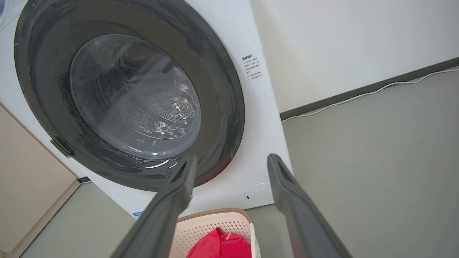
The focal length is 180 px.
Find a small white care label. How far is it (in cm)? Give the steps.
Position in the image: (252, 68)
Endpoints: (249, 55), (255, 78)
Size in pixels = √((255 - 249)² + (78 - 55)²) = 24 px
Actual size ≈ 4.6 cm
Depth = focal length · actual size / size in pixels = 180 · 4.6 / 24 = 34.5 cm
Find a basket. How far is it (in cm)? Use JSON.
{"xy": [196, 224], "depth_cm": 49.5}
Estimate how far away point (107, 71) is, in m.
0.382
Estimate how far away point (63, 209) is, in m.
1.094
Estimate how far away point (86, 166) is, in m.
0.465
